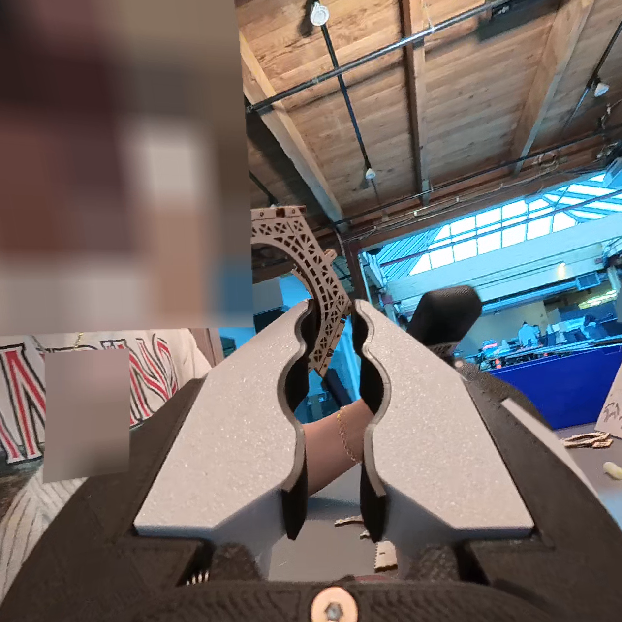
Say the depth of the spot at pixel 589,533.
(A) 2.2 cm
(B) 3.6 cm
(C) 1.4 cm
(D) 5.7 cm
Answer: D
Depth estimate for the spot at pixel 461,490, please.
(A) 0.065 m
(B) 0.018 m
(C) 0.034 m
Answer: A
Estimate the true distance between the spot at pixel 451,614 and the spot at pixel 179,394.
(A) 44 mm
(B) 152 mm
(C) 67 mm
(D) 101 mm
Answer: C
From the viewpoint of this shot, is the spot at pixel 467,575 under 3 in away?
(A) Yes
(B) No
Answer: A
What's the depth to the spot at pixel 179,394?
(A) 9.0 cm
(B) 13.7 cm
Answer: A
